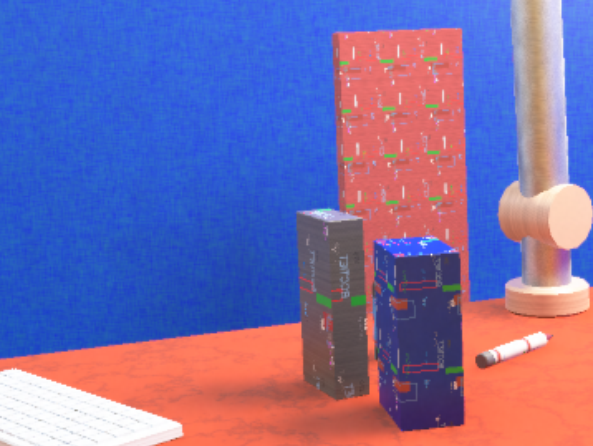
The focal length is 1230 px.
Point [391, 223] sits 297 centimeters from the camera.
Looking through the camera, the marker at pixel [511, 350] is about 133 centimeters away.
Seen from the camera, of point [24, 380] and the box at pixel [419, 332] the further one is point [24, 380].
In this image, the depth of point [550, 52] is roughly 148 centimeters.
The box at pixel [419, 332] lies at a distance from the marker at pixel [511, 350] of about 26 centimeters.
From the camera's viewpoint, the farther of point [370, 300] and point [426, 395] is point [370, 300].
